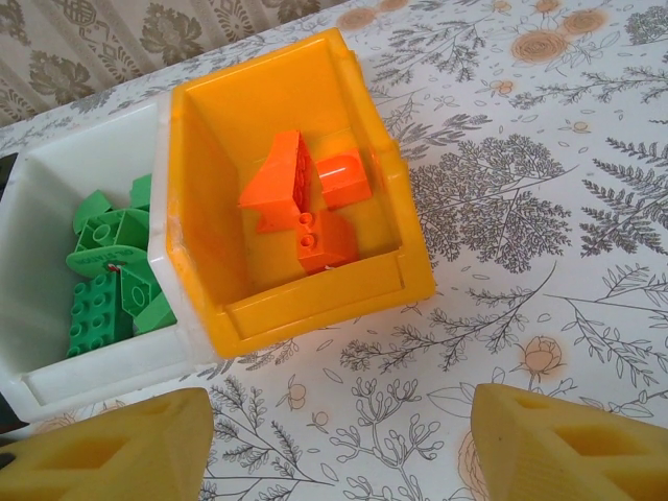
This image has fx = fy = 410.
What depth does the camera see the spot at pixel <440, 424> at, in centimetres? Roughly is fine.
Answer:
approx. 20 centimetres
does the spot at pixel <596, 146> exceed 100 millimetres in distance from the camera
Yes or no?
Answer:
yes
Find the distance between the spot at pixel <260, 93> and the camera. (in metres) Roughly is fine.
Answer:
approx. 0.28 metres
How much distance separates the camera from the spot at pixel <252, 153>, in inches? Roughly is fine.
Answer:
approx. 13 inches
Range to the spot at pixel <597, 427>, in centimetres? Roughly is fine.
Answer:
approx. 7 centimetres
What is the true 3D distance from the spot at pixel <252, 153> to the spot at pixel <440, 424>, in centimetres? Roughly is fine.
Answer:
approx. 23 centimetres
